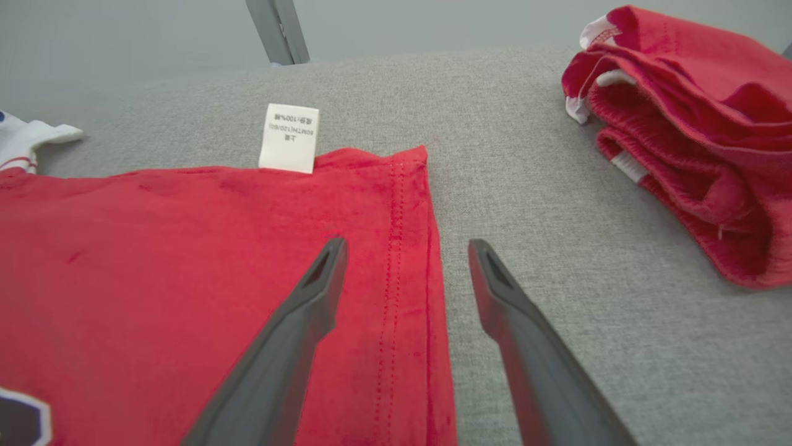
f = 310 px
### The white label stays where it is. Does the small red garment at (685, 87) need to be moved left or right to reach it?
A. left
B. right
A

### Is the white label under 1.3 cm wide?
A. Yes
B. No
B

